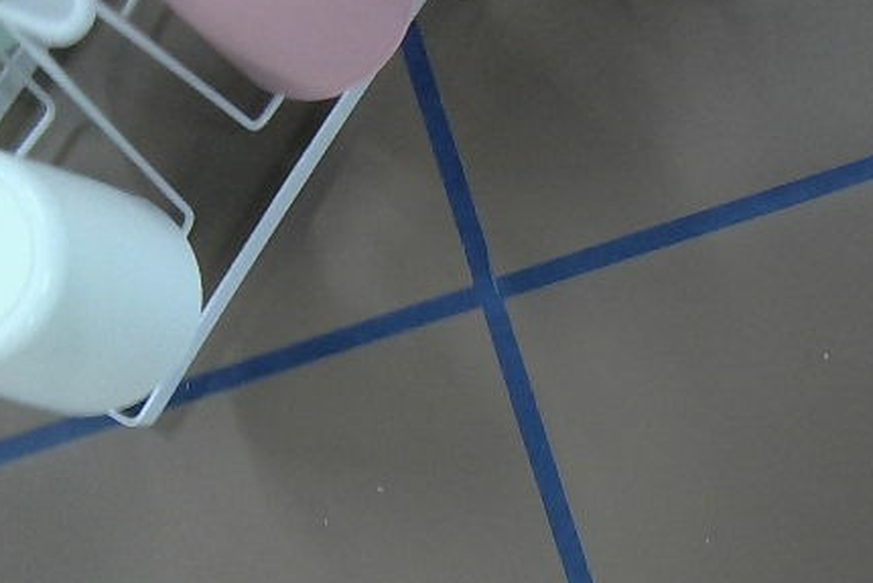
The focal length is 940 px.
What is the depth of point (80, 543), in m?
0.391
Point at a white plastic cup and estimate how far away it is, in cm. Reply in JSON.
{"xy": [45, 289], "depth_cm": 23.8}
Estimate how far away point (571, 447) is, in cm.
39.2
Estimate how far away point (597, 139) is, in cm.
40.3
